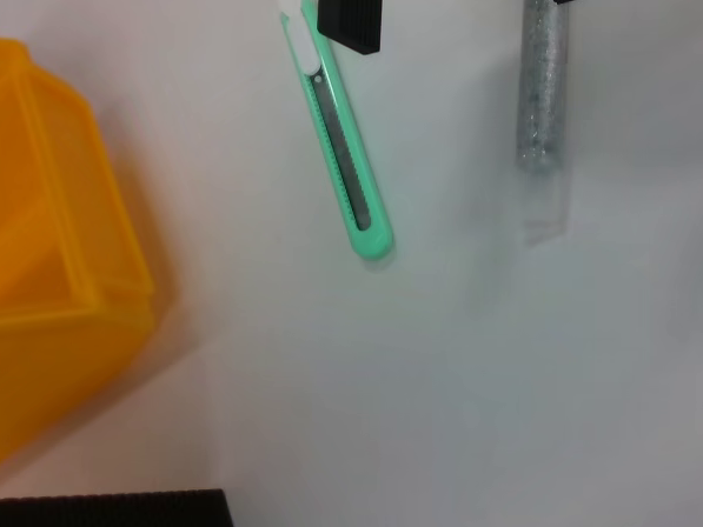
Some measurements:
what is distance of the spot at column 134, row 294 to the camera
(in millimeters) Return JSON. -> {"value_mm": 263}
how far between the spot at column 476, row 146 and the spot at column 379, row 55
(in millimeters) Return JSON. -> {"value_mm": 61}
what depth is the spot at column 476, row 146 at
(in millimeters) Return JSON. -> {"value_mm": 258}
